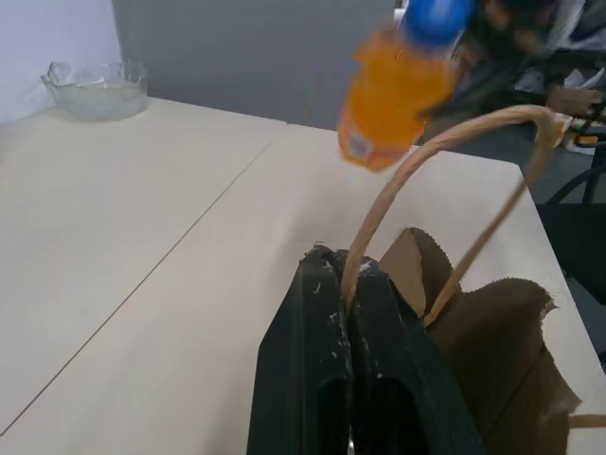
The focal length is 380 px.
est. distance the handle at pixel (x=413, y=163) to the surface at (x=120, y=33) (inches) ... 35.0
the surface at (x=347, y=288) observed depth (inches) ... 2.8
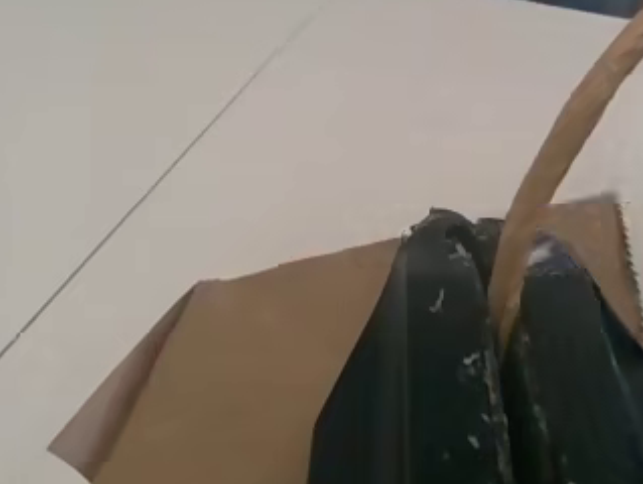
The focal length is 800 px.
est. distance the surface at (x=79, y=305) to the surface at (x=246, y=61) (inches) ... 9.4
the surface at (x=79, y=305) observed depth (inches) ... 14.5
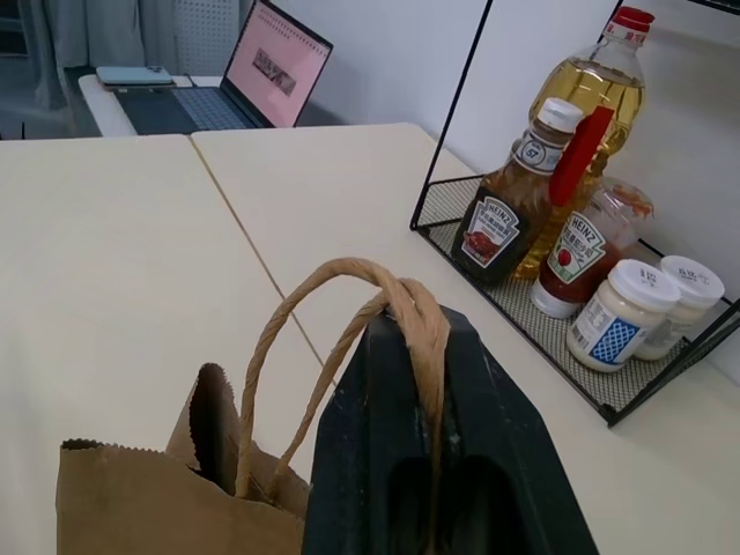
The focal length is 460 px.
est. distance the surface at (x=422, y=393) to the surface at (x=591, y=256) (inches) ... 17.1
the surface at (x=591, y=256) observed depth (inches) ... 17.4
